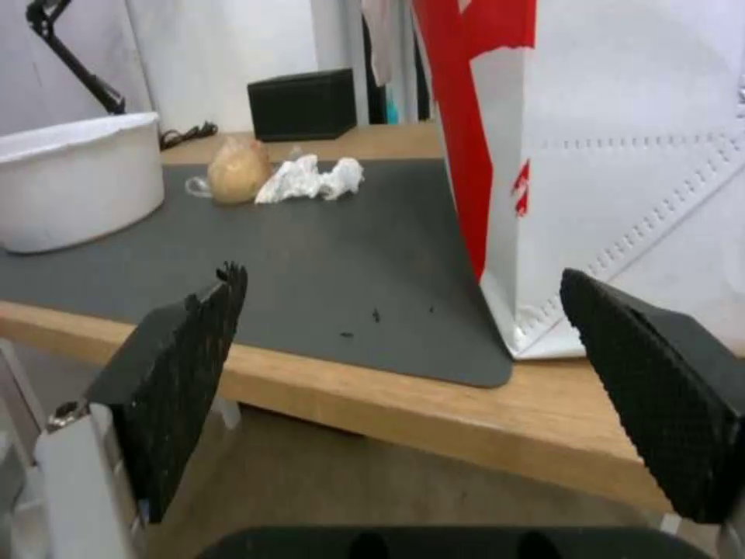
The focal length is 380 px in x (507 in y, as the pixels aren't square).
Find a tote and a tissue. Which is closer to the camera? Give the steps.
Tote: pixel (621, 154), depth ≈ 18.6 cm
Tissue: pixel (311, 179), depth ≈ 50.4 cm
Depths: 18.6 < 50.4
Closer: tote
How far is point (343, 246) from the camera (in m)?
0.398
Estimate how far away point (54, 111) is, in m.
1.176
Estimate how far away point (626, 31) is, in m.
0.173
